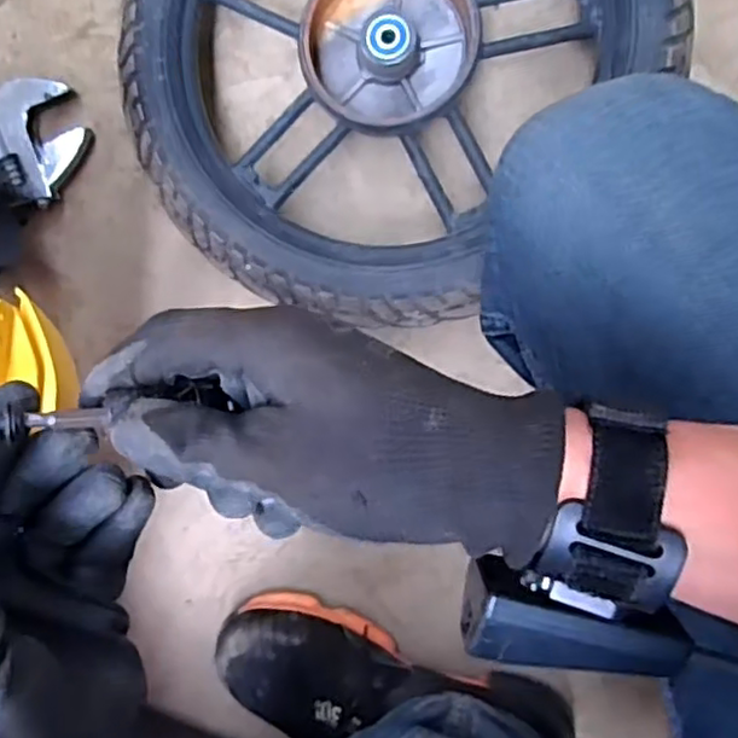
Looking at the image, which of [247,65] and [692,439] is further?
[247,65]

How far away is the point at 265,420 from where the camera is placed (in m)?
0.24

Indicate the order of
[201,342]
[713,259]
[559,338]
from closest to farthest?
1. [201,342]
2. [713,259]
3. [559,338]

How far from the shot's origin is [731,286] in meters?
0.29

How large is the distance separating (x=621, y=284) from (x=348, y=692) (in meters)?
0.38

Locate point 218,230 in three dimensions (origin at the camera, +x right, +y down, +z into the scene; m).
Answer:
(-0.107, -0.098, 0.528)

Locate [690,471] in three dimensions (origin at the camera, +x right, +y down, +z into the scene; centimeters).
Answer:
(8.8, 2.8, 22.8)

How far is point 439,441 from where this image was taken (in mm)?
231

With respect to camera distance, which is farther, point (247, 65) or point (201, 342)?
point (247, 65)

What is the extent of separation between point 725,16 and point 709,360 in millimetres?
398

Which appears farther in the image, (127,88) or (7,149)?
(7,149)

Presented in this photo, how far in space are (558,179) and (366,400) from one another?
0.14 metres

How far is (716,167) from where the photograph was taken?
0.30 m

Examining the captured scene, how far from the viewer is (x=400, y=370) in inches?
9.65

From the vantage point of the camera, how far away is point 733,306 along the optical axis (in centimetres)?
28.8

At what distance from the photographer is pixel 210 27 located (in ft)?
1.90

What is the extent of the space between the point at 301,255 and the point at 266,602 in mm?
286

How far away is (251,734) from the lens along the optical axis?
63.4cm

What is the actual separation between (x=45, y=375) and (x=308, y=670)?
13.49 inches

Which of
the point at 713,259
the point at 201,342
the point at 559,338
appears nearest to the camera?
the point at 201,342

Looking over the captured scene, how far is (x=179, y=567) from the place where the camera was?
636 millimetres

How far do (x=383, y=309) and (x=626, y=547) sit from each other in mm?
322

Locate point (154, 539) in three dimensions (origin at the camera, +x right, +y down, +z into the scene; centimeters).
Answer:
(-18.1, 14.1, 63.2)
